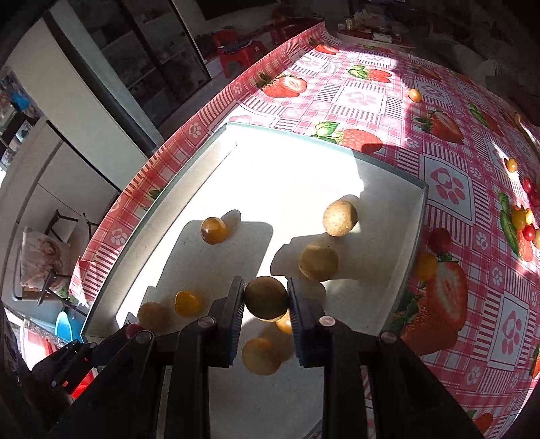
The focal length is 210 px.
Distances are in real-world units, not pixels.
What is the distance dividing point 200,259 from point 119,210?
0.103 metres

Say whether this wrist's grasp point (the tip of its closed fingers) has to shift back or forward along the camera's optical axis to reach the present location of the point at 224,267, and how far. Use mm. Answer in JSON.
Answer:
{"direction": "forward", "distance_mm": 38}

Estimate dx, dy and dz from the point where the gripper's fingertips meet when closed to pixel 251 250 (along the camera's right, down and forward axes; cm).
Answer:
(-1.2, -2.1, 3.9)

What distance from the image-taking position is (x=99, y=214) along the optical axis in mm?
1050

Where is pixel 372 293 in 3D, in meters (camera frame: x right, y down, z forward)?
(0.078, 0.046, 0.131)

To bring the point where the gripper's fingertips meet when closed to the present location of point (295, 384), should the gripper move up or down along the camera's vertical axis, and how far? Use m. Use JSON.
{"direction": "down", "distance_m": 0.070}

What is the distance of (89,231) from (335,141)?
138.6cm

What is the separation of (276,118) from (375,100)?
15.1 centimetres

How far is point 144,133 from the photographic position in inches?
41.32

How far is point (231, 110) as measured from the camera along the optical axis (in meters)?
0.246

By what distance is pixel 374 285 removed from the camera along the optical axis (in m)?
0.133

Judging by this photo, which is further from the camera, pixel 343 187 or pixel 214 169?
pixel 214 169

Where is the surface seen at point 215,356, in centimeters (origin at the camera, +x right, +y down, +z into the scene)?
(-1.8, 4.6, 6.4)

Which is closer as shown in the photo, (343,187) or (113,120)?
(343,187)

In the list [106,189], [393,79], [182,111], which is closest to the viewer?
[393,79]

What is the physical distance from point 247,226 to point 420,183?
0.491 ft

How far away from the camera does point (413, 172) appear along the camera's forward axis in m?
0.166

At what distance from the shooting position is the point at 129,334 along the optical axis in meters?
0.138

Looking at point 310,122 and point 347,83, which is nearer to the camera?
point 310,122

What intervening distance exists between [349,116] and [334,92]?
0.238 feet

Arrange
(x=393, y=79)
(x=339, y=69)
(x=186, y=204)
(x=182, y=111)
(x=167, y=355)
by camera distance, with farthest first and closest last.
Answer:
(x=182, y=111), (x=339, y=69), (x=393, y=79), (x=186, y=204), (x=167, y=355)

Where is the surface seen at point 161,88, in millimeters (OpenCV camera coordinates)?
(-861, -1188, 1283)

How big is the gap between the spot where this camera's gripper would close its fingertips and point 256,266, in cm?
3.4

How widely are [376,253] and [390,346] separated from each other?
0.096m

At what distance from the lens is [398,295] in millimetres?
98

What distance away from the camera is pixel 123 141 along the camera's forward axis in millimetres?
954

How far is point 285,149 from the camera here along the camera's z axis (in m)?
0.190
